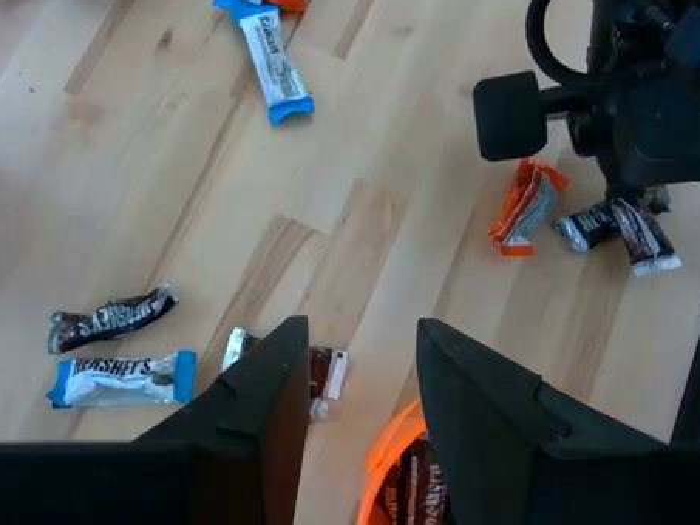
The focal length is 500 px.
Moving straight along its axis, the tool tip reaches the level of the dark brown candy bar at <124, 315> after 7 inches.
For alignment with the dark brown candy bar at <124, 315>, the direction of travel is left.
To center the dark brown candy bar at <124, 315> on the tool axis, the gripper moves 5 inches to the left and 4 inches down.
